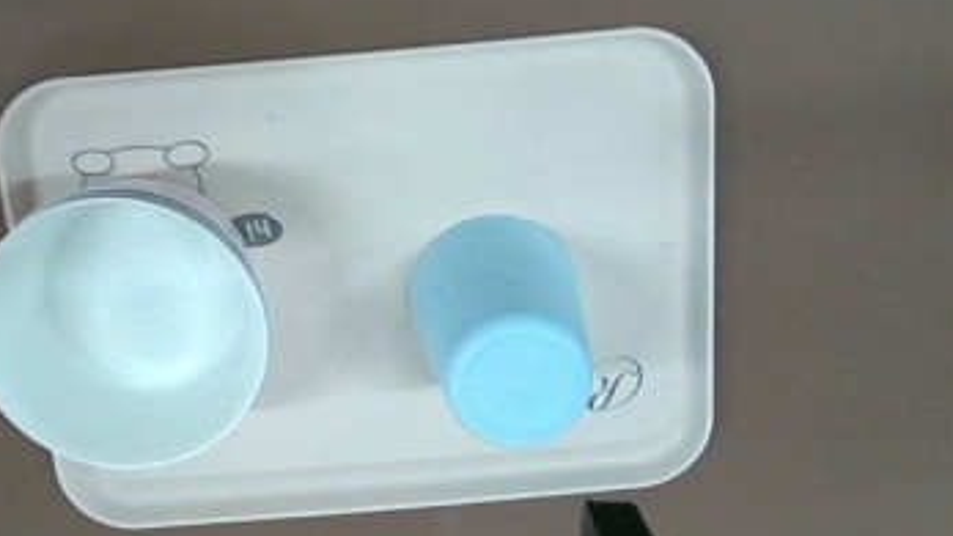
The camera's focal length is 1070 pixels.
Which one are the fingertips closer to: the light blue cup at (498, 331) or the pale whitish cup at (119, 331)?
The light blue cup.
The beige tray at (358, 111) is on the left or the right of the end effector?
Right.
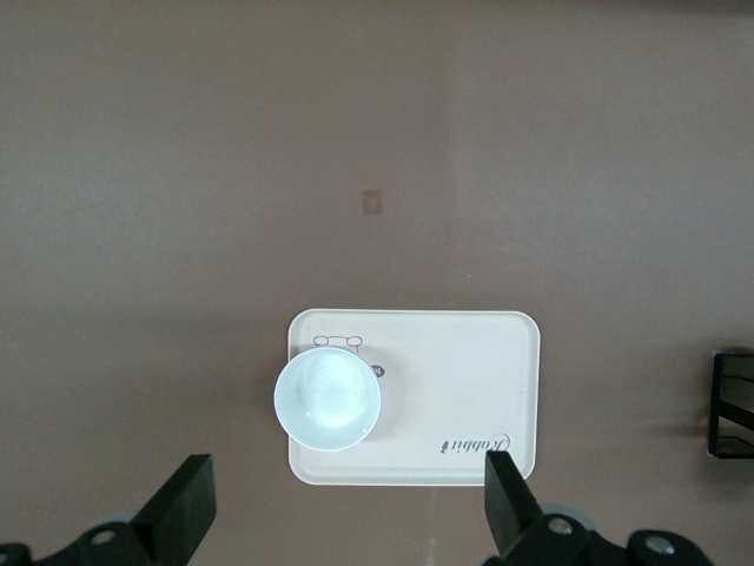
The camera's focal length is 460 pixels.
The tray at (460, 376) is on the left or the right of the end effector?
Right.
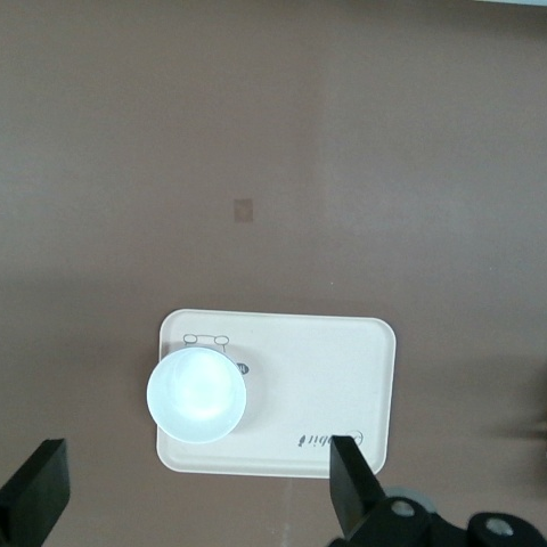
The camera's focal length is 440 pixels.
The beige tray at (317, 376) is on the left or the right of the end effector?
Right.
